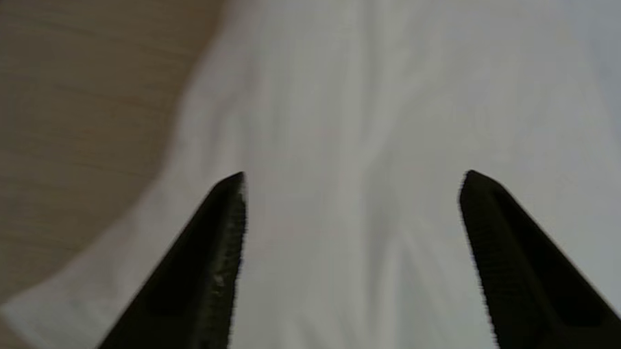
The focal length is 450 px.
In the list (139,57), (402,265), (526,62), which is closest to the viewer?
(402,265)

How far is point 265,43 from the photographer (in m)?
0.47

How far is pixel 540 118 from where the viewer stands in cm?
48.5

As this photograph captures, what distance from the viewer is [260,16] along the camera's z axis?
1.637 feet

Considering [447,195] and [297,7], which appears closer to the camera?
[447,195]

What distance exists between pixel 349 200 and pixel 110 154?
0.83m

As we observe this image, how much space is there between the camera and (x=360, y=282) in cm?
34.3

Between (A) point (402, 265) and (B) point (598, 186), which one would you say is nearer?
(A) point (402, 265)

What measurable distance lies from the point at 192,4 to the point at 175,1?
50 millimetres

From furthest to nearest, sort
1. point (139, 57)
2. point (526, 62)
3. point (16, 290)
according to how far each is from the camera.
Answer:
1. point (139, 57)
2. point (16, 290)
3. point (526, 62)

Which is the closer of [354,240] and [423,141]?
[354,240]

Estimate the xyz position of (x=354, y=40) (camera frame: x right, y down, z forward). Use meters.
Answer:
(0.048, -0.143, 0.488)

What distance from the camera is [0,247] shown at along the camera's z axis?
869 mm

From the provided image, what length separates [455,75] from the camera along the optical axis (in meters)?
0.49

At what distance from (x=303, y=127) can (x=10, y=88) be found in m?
0.96

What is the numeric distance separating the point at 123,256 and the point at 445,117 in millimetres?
327

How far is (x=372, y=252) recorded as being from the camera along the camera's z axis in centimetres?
35.4

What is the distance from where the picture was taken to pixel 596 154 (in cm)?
48.0

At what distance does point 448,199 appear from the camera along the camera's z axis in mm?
390

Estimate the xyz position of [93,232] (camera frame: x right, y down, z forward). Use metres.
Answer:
(-0.452, 0.122, 0.936)

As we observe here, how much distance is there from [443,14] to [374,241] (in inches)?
12.95

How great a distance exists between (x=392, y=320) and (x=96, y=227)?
79.4cm

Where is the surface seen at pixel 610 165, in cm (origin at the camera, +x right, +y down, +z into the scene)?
(32.4, -1.0, 47.6)
